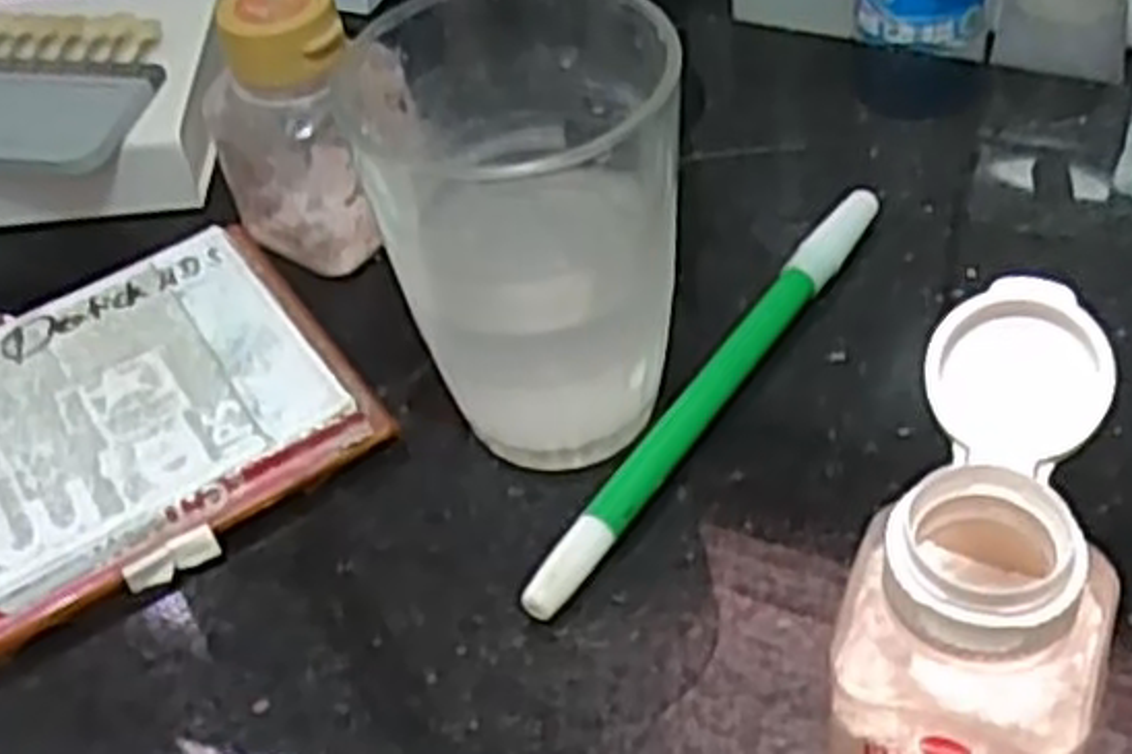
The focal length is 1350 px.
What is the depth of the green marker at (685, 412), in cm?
31.2
